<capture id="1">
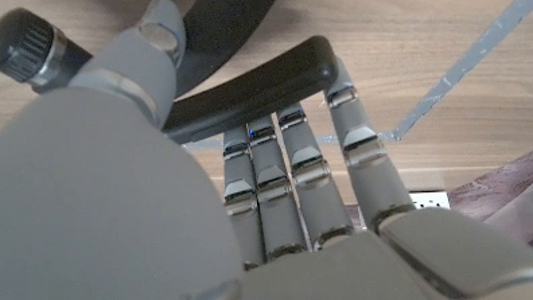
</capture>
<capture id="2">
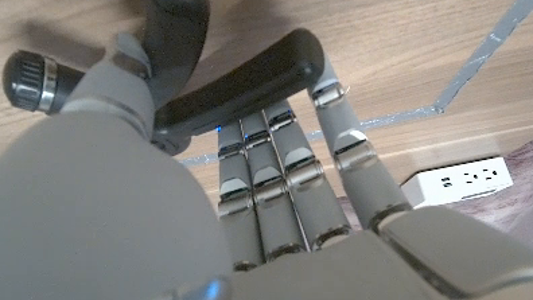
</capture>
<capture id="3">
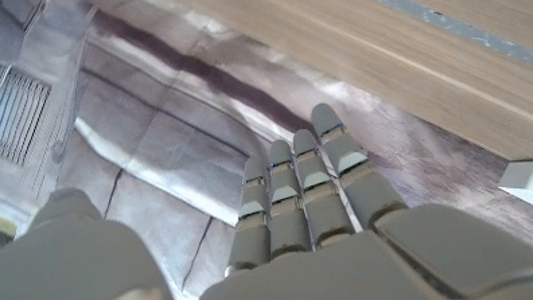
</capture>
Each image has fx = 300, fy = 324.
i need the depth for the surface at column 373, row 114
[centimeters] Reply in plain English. Maybe 56.2 cm.
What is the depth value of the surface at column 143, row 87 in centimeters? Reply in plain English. Depth: 57.9 cm.
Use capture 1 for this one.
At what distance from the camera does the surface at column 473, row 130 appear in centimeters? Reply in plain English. Looks like 33.1 cm.
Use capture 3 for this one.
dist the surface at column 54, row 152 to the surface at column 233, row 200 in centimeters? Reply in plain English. About 43.6 cm apart.
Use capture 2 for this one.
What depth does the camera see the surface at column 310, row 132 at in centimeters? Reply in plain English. 28.6 cm, roughly.
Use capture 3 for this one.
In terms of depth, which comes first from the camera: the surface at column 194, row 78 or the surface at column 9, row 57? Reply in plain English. Pretty sure it's the surface at column 194, row 78.
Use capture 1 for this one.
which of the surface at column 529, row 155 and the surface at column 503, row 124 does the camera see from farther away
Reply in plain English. The surface at column 529, row 155 is farther.
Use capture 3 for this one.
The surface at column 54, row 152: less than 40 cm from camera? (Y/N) N
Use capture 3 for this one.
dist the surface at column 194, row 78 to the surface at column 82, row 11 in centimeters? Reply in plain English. 28.5 cm
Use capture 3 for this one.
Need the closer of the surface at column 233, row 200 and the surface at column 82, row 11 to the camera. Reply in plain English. The surface at column 233, row 200.
